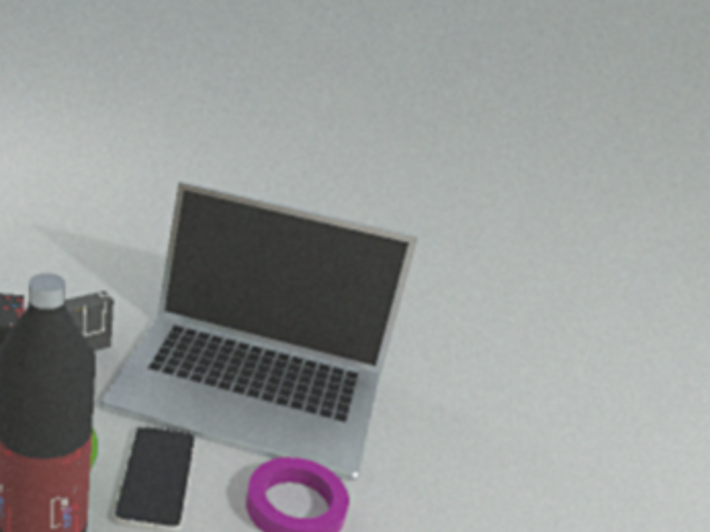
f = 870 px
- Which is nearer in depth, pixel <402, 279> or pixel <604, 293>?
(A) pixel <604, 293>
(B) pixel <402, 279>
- (B) pixel <402, 279>
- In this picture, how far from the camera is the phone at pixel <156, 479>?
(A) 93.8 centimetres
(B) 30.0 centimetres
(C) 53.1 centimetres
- (A) 93.8 centimetres
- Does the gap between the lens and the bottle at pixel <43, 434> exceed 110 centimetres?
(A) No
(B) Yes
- (A) No
